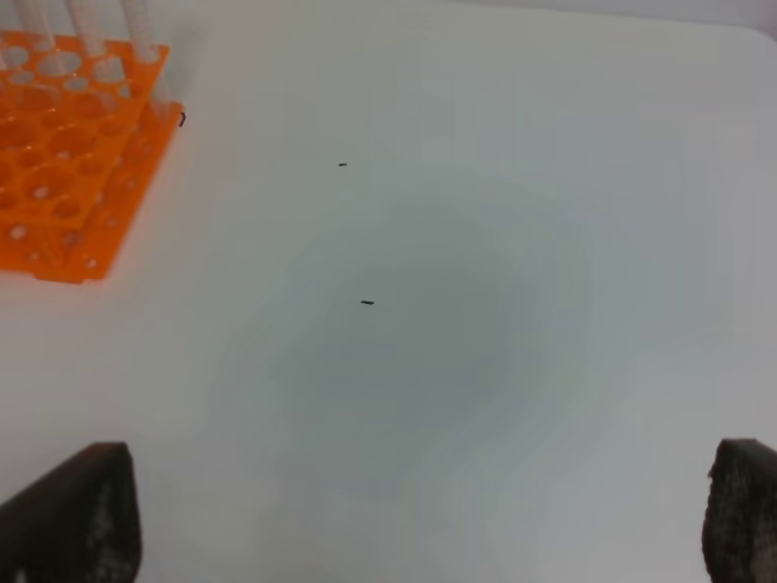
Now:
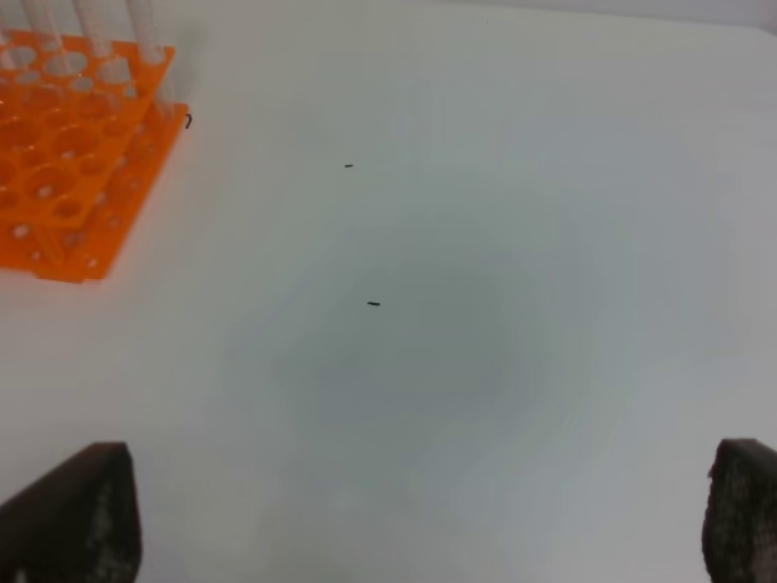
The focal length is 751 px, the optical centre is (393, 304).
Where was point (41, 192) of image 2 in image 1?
[38, 192]
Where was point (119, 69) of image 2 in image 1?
[113, 68]
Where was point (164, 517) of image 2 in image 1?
[164, 518]
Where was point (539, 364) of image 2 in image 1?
[537, 364]
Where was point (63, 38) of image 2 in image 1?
[56, 38]
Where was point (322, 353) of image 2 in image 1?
[320, 353]
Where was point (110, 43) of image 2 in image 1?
[104, 42]
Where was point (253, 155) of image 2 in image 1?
[249, 155]
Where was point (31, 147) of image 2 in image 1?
[27, 147]
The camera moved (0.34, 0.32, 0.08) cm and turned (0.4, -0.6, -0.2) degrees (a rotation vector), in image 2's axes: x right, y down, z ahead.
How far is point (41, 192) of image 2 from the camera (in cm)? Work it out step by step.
Match in image 1: (38, 192)
Lens distortion: small
With the camera's turn undone = (38, 192) rotated by (-0.4, 0.6, 0.2) degrees = (48, 197)
Disparity in x = 48 - 41 = 7 px, too small to triangulate
Depth ≈ 45.2 cm
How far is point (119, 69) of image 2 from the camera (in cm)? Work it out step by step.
Match in image 1: (113, 68)
Lens distortion: small
With the camera's turn undone = (113, 68) rotated by (-0.4, 0.6, 0.2) degrees = (123, 74)
Disparity in y = 74 - 69 = 5 px, too small to triangulate
Depth ≈ 49.7 cm
